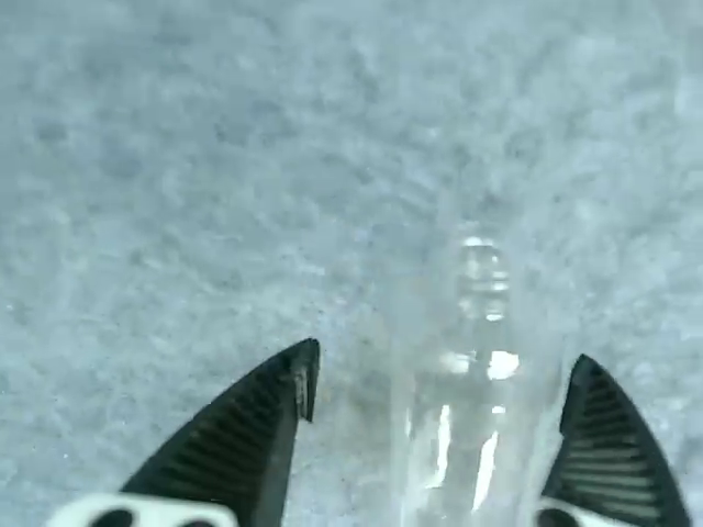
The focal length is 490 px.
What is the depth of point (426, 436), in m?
0.162
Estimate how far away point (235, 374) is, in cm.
16.1
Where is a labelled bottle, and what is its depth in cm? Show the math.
Position in the image: (462, 434)
Endpoints: (392, 375), (523, 375)
Span in the image = 523 - 392 = 131 px
Real span ≈ 3.9 cm
Depth = focal length × real span / span in the image = 490 × 3.9 / 131 = 14.6 cm
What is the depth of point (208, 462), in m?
0.082
